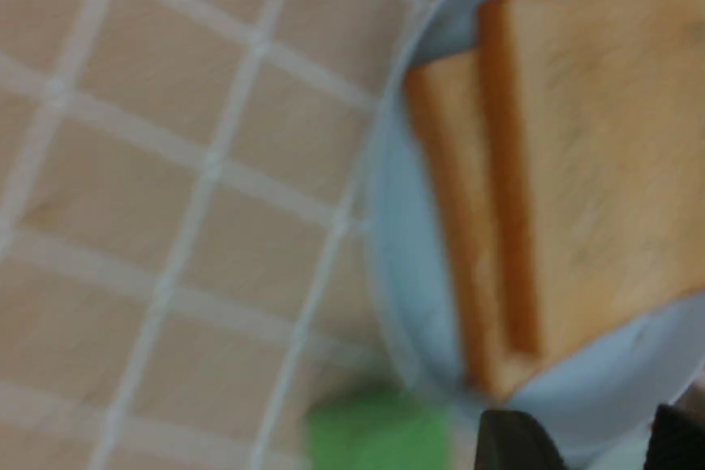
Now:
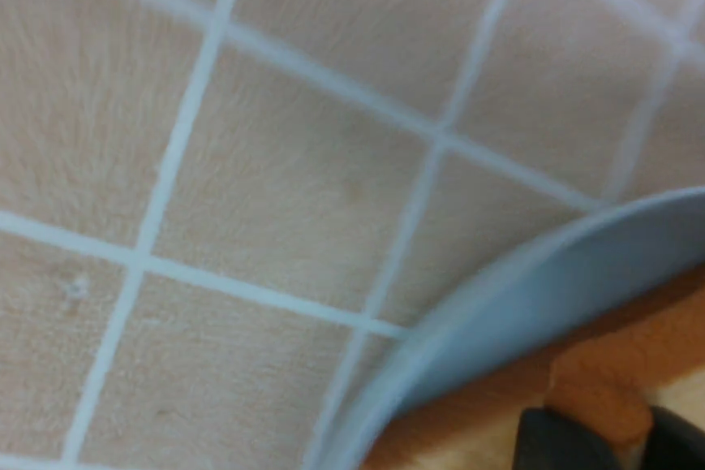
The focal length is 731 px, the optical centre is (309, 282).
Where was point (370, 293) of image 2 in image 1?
[413, 3]
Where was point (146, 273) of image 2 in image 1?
out of view
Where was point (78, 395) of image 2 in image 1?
[254, 23]
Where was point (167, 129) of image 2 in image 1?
out of view
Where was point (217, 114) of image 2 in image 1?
out of view
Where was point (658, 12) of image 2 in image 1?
out of view
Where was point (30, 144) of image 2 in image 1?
out of view
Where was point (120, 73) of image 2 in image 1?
out of view
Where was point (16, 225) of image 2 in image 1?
out of view
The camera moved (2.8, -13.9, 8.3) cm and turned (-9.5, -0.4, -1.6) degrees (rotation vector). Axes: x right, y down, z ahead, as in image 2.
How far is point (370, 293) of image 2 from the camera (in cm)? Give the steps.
Match in image 1: (413, 3)
Lens distortion: small
Without the rotation = (413, 3) rotated by (9.5, 0.4, 1.6) degrees = (437, -144)
Parallax in y = -144 - 293 = -437 px
Pixels from centre = -144 - 282 = -426 px
Depth = (focal length · move down - pixels from centre · move ahead) / parallax = (731 · (-13.9) - (-426) · 8.3) / (-437) = (-10160.9 - (-3535.8)) / (-437) = -6625.1 / (-437) = 15.2 cm
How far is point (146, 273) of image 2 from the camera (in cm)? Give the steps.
Match in image 1: out of view, so can't triangulate
Depth ≈ 13.0 cm
